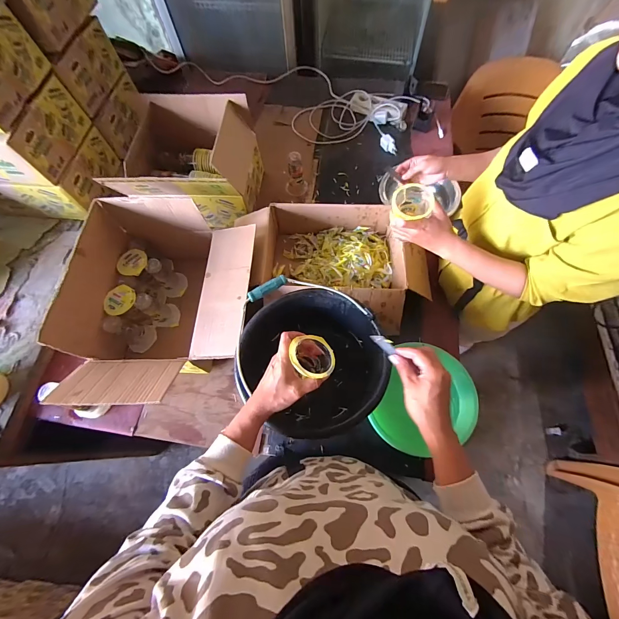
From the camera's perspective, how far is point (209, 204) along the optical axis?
84.7 cm

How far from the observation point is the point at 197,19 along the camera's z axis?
1.170 metres

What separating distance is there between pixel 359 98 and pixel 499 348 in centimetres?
121.4

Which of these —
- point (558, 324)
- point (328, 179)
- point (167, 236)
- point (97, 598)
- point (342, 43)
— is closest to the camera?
point (97, 598)

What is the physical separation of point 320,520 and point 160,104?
1004 millimetres

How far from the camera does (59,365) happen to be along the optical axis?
0.788m

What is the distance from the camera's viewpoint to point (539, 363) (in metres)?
1.504

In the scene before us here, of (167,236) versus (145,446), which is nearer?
(167,236)

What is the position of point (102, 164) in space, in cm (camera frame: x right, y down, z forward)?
(-62.8, -44.1, 91.5)

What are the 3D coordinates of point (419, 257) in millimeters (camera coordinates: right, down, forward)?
(283, -134, 773)

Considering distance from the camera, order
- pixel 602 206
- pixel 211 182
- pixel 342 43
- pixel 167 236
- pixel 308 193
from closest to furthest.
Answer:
pixel 602 206 → pixel 211 182 → pixel 167 236 → pixel 308 193 → pixel 342 43

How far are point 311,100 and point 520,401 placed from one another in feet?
5.090

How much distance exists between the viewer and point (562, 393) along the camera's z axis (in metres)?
1.425

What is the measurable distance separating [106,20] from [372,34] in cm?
132.4

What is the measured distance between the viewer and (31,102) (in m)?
0.706

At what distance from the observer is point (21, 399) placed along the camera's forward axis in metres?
0.717

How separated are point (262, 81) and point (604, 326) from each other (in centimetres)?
163.8

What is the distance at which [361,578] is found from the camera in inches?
7.70

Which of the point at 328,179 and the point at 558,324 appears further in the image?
the point at 558,324

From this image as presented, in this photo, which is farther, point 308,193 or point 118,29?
point 118,29

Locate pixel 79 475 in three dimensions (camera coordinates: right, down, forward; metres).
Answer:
(-0.961, 0.691, 1.256)

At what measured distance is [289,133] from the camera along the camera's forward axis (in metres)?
1.120

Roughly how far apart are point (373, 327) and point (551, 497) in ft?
4.485
